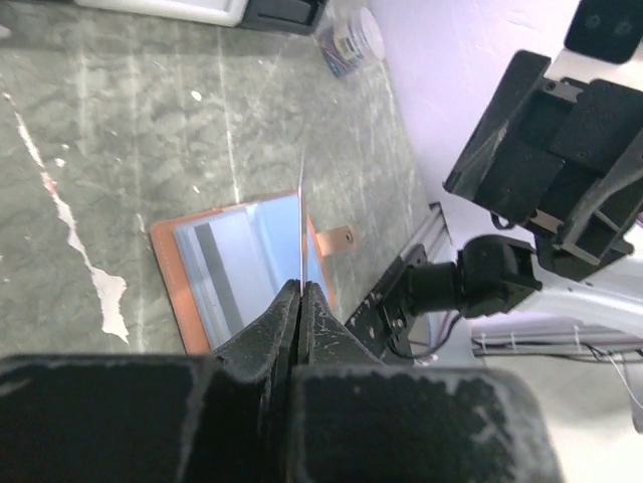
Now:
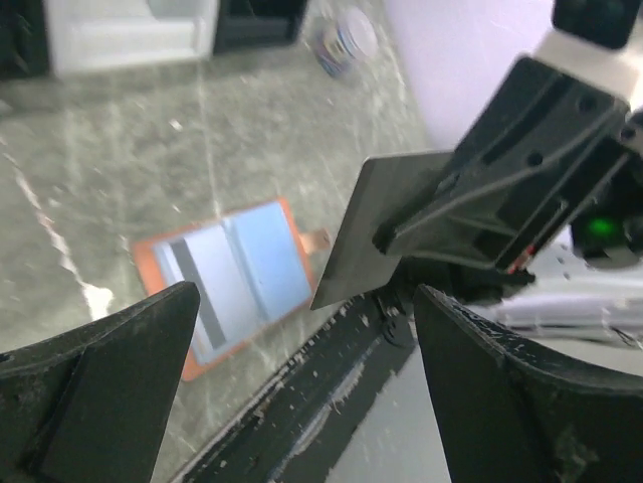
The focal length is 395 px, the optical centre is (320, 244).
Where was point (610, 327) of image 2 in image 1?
[581, 343]
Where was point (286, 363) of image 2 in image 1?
hidden
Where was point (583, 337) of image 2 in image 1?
[553, 353]
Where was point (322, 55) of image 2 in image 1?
[329, 53]
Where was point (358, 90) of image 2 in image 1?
[357, 95]
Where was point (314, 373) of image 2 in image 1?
hidden
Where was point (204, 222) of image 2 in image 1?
[225, 208]
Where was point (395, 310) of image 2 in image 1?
[400, 322]
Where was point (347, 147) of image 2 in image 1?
[350, 149]
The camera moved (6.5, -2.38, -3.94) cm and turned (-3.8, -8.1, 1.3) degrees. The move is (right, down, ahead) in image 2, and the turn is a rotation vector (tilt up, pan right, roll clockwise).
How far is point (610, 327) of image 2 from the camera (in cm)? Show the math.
Same point in image 1: (581, 343)
Lens distortion: small
With the camera's turn undone = (581, 343) rotated by (3.8, 8.1, -1.3) degrees = (667, 318)
Parallax in x = 667 - 610 = 57 px
Pixels from centre = 667 - 320 = 347 px
Depth = (focal length * move right - pixels from centre * move ahead) / parallax = (395 * 6.5 - 347 * (-3.94)) / 57 = (2567.5 - (-1367.18)) / 57 = 3934.68 / 57 = 69.0 cm
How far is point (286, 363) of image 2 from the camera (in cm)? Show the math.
Same point in image 1: hidden, so can't triangulate
Depth: about 35.8 cm
